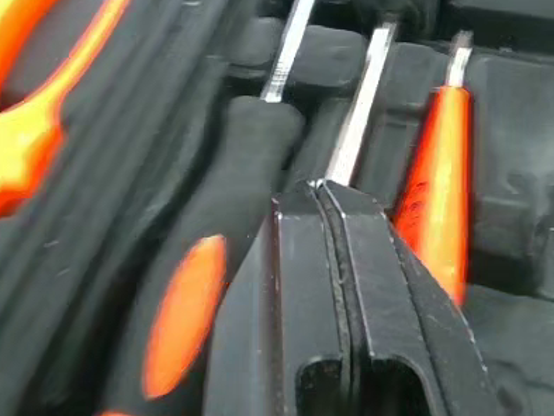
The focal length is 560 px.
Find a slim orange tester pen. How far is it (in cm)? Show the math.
Location: (435, 172)
Edge pixels: (409, 166), (471, 169)
Apparent size = sqrt((471 - 409)**2 + (169 - 166)**2) = 62 px
True size ~ 1.3 cm
Depth = focal length * true size / apparent size = 560 * 1.3 / 62 = 11.7 cm
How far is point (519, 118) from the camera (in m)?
0.119
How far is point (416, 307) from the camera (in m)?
0.065
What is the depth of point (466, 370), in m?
0.059
